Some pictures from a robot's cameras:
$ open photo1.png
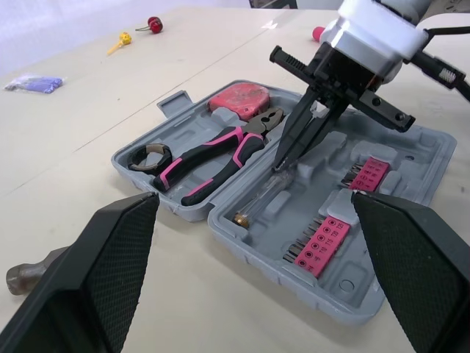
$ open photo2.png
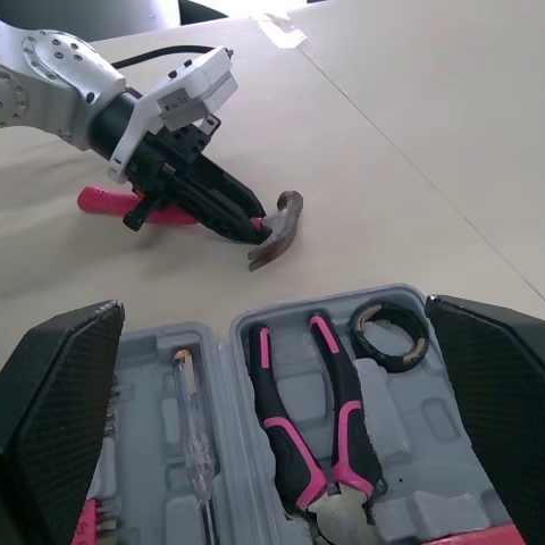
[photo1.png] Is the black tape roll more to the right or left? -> left
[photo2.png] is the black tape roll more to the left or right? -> right
